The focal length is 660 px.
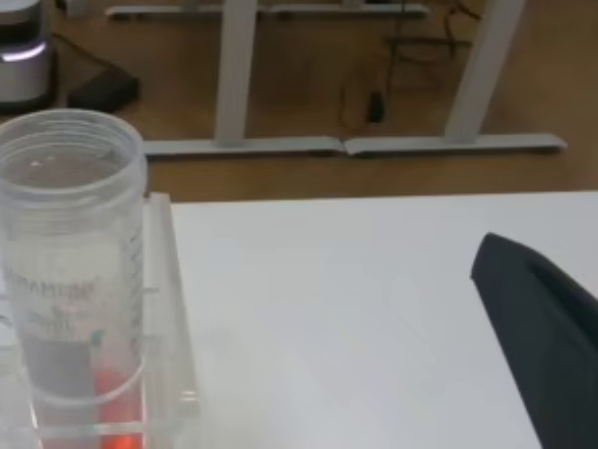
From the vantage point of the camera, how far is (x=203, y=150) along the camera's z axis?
165.4 centimetres

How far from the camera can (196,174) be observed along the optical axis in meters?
1.608

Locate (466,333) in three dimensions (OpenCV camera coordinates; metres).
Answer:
(0.062, 0.042, 0.266)

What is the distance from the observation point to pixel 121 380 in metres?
0.137

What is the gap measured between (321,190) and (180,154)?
0.357 metres

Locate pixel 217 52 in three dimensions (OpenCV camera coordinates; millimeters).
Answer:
(-274, -561, 2201)

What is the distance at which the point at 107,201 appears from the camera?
111 millimetres

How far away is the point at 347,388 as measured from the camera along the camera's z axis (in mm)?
235

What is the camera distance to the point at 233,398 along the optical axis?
0.224m

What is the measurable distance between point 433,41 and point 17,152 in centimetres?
245.2

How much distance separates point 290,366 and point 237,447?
4.1cm

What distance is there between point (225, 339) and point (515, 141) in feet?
5.748

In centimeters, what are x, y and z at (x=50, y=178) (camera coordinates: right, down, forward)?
(-4.6, -0.9, 11.7)

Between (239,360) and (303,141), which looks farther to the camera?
(303,141)

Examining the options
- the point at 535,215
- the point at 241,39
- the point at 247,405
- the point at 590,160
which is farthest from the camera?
the point at 590,160

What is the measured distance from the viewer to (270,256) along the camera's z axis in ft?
0.937

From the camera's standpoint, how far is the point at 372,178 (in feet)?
5.568

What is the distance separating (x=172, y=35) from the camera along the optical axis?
7.457ft

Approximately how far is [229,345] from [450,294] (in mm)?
95

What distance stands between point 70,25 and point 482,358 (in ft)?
7.545

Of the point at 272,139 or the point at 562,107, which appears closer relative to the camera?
the point at 272,139

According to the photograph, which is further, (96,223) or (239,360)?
(239,360)

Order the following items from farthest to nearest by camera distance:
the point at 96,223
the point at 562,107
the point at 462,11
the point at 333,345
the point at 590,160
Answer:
the point at 462,11
the point at 562,107
the point at 590,160
the point at 333,345
the point at 96,223
